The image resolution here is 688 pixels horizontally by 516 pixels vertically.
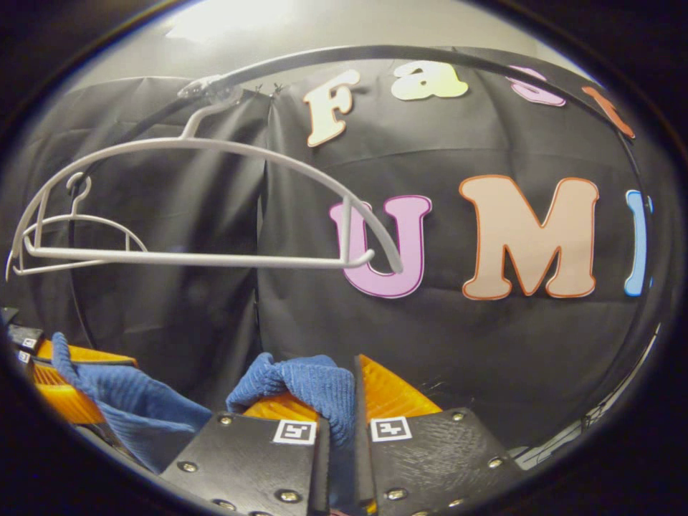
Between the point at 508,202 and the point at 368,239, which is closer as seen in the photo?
the point at 508,202

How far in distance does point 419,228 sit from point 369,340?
1.200ft

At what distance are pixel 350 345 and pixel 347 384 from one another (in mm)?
557

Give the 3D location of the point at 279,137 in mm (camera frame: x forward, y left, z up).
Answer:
(791, 266, 570)

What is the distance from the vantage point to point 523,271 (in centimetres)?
38.4

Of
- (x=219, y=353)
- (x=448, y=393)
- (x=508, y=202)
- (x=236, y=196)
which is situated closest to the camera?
(x=508, y=202)

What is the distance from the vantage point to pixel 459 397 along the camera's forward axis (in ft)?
1.414

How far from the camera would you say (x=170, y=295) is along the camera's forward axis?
0.505m

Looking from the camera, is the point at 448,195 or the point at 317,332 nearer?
the point at 448,195

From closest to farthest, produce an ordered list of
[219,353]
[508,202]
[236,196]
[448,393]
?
[508,202]
[448,393]
[219,353]
[236,196]

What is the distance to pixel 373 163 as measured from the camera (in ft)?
1.854

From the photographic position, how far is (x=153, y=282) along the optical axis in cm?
46.5

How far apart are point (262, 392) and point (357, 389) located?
49mm

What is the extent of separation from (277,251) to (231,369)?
0.525m

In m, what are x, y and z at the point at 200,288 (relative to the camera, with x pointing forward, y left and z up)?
(0.593, 0.445, -0.105)

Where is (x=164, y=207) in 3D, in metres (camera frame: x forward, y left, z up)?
(0.506, 0.539, 0.178)

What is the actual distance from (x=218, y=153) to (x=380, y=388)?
35.15 inches

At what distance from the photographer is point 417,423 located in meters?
0.060

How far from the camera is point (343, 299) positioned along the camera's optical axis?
0.643 meters

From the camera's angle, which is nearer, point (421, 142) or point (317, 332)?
point (421, 142)

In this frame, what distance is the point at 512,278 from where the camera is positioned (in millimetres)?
402

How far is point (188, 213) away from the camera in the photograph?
0.572 m

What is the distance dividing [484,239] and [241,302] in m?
0.763
